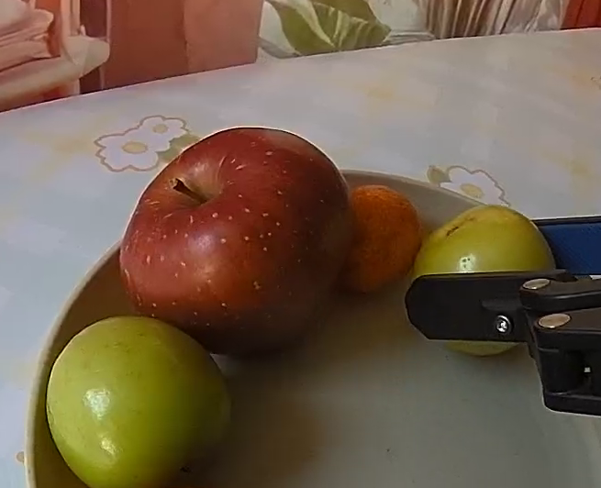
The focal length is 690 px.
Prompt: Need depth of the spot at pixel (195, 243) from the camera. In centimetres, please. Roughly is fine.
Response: ~17 centimetres

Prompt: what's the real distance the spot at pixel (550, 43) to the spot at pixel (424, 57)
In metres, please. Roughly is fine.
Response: ~0.12 metres

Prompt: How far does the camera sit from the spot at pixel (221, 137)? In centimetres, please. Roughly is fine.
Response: ~19 centimetres

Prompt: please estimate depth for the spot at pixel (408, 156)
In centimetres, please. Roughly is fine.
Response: ~31 centimetres

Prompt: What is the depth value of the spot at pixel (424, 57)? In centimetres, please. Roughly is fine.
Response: ~38 centimetres

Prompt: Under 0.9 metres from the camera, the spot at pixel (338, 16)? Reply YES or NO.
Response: YES

